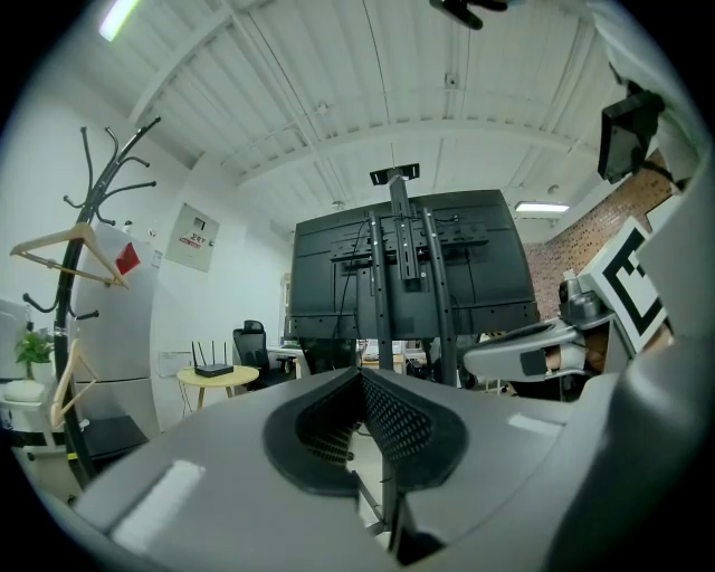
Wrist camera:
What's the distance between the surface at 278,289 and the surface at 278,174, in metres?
It comes to 1.800 m.
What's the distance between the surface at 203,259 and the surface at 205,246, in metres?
It comes to 0.139 m.
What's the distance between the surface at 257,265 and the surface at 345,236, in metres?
It comes to 2.115 m.
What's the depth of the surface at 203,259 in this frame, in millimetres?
Estimated at 1327 mm.
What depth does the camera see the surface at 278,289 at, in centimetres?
Its depth is about 274.4 cm.
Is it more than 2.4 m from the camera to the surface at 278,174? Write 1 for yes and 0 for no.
0
